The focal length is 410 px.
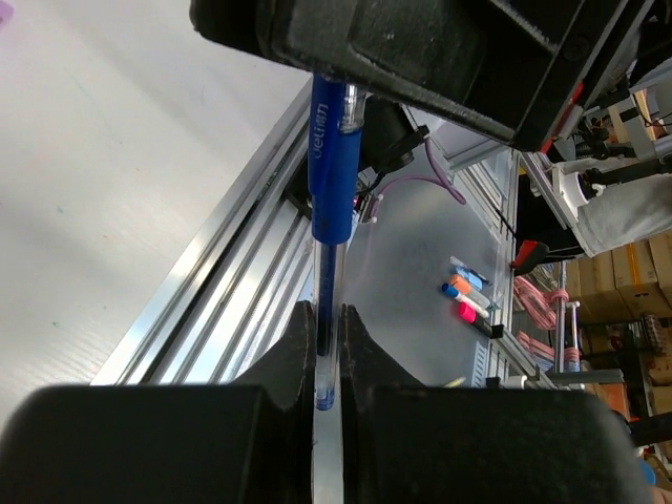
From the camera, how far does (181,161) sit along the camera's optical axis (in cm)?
41.1

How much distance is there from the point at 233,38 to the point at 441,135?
816 mm

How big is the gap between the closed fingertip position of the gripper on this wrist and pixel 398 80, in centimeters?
9.0

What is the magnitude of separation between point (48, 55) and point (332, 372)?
1.268 feet

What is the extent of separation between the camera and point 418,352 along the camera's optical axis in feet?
1.998

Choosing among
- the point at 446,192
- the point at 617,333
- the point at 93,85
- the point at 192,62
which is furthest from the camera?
the point at 617,333

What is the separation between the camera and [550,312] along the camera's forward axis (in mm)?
2231

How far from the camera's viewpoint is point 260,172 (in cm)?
48.8

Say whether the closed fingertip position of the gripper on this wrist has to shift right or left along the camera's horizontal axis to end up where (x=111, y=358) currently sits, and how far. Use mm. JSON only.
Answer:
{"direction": "left", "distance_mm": 176}

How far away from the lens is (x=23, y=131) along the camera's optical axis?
31.8cm

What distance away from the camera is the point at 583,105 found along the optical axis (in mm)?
115

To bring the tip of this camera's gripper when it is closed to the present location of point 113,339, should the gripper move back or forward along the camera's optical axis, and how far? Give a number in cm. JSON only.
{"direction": "forward", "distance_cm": 17.4}

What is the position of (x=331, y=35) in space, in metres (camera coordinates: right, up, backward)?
(-0.001, 0.032, -0.060)

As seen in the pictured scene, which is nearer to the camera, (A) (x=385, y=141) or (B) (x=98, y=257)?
(B) (x=98, y=257)

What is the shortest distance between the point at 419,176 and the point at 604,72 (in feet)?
2.102

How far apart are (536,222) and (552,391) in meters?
1.438

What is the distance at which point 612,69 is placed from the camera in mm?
112

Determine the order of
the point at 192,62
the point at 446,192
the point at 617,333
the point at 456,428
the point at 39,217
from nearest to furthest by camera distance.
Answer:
the point at 456,428
the point at 39,217
the point at 192,62
the point at 446,192
the point at 617,333

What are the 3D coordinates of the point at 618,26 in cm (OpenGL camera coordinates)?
(7.3, 5.9, -10.5)

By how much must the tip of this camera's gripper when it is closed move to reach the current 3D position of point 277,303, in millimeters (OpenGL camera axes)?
(-64, -33, -301)

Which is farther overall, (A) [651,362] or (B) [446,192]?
(A) [651,362]

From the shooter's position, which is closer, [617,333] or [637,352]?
[637,352]

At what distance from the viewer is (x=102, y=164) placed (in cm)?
35.4

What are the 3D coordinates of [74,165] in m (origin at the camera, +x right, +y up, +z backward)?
(-0.220, 0.075, -0.338)

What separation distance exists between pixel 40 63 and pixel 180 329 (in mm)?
253

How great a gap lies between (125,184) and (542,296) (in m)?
2.295

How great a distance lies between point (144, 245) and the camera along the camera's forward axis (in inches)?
14.24
